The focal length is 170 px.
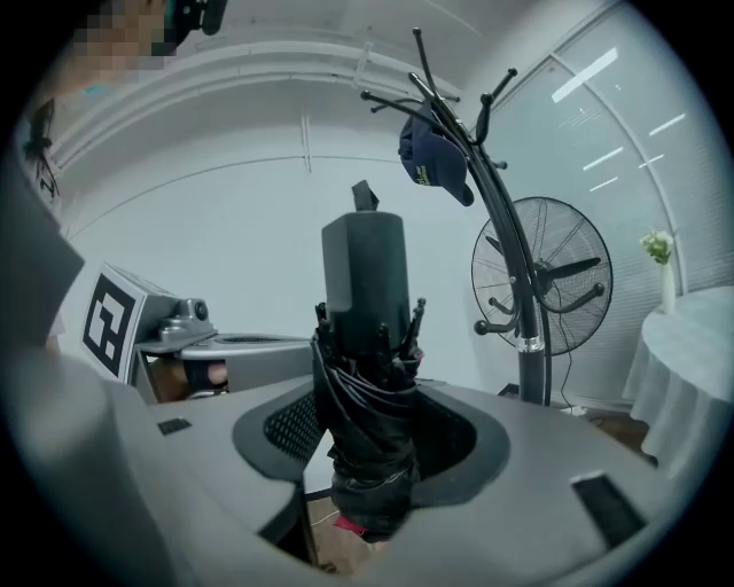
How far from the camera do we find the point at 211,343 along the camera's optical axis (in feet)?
0.33

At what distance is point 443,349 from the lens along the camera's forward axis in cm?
105.5

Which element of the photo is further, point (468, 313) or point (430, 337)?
point (468, 313)

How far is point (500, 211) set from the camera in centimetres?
25.3

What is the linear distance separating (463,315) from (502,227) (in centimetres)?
104.0

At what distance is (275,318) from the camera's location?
81.7 cm

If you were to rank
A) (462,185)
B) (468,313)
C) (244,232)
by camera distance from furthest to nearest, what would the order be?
(468,313)
(244,232)
(462,185)

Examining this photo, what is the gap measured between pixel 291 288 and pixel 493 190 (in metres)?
0.90

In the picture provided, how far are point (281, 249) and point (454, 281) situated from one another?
114.8cm

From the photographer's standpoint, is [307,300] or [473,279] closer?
[307,300]

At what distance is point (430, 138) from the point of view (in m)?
0.27

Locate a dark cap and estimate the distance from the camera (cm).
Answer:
(434,155), 28.0 cm

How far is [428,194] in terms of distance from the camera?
1247mm

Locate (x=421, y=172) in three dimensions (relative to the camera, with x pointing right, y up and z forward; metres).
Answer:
(0.115, 0.257, 0.322)

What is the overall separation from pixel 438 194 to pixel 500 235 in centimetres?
128.9

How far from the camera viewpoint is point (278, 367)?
10.9 centimetres

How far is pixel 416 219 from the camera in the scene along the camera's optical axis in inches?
45.71

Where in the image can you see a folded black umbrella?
(368, 377)

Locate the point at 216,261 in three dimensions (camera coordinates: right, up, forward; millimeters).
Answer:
(-825, 159, 753)
